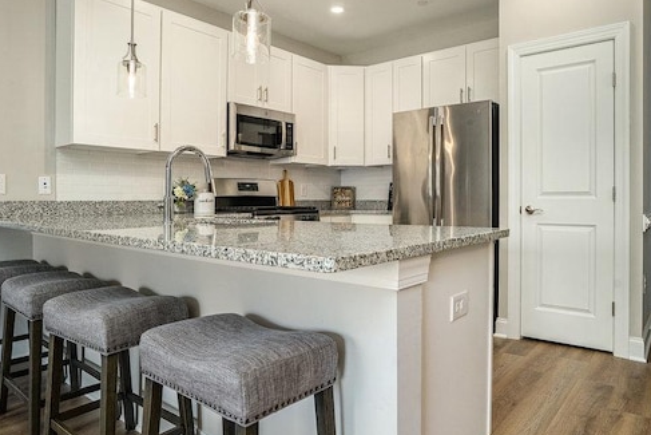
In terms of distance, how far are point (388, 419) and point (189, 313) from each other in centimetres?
91

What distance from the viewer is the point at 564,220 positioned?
2.98 meters

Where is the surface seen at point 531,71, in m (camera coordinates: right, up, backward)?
(1.44, 1.02, -3.05)

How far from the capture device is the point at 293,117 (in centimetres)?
411

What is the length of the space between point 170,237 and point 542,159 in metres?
2.60

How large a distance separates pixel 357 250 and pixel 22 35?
9.52 feet

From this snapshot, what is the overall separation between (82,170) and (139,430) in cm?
183

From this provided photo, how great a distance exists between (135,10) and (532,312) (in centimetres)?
342

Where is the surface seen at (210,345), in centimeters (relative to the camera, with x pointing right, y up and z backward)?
(-30, -33, -120)

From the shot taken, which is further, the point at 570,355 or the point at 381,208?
the point at 381,208

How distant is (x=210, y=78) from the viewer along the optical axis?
350cm

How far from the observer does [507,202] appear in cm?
323

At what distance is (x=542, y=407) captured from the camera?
2169 mm

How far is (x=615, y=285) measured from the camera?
2813mm

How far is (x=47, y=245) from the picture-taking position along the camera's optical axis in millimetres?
2841

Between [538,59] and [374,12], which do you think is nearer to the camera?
[538,59]

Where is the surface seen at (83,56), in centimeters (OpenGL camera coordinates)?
(-148, 99, -279)

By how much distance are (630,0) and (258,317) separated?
293 cm

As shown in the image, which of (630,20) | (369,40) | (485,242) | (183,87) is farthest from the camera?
(369,40)

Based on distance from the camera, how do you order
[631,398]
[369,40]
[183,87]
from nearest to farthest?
[631,398]
[183,87]
[369,40]

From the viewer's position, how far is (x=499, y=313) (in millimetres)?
3358

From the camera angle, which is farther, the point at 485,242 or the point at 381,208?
the point at 381,208

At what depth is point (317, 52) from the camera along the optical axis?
491 centimetres
